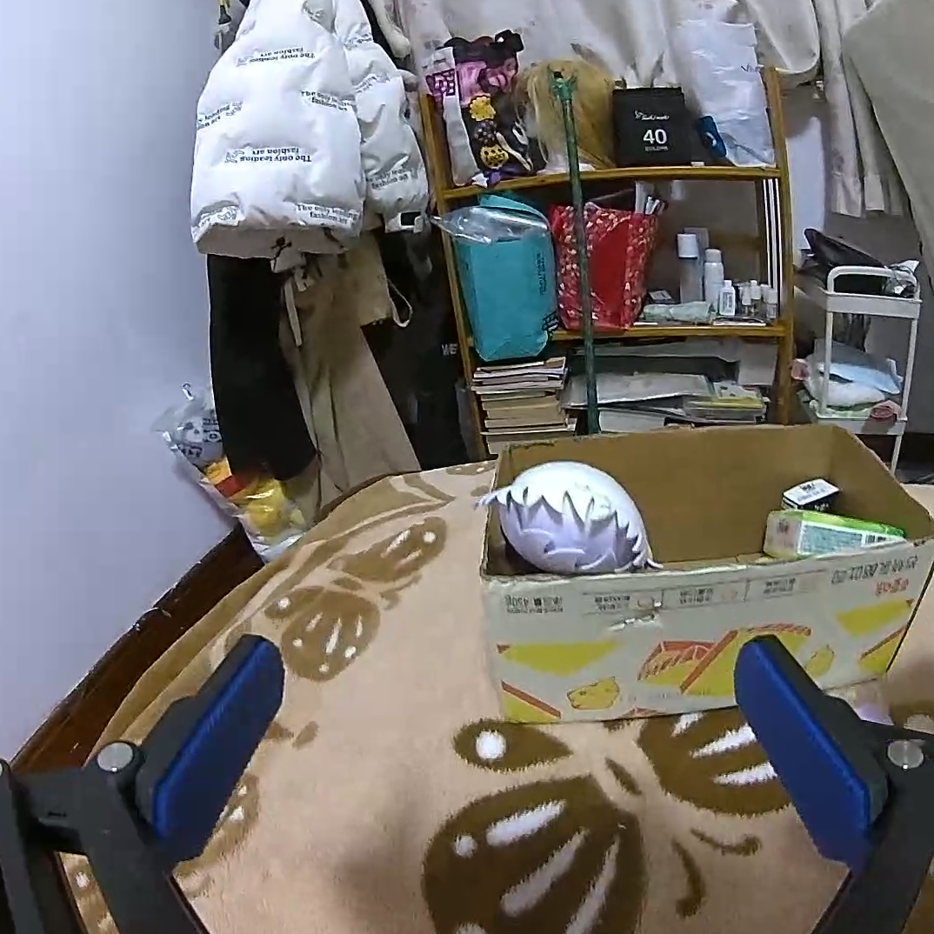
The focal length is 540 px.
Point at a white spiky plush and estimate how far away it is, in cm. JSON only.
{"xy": [568, 517], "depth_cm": 20.8}
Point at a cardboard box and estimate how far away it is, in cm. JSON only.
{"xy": [650, 642], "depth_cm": 24.2}
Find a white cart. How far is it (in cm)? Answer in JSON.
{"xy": [833, 301], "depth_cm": 74.9}
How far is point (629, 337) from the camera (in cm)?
106.3
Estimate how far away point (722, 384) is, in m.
1.089
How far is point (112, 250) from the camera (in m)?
0.804
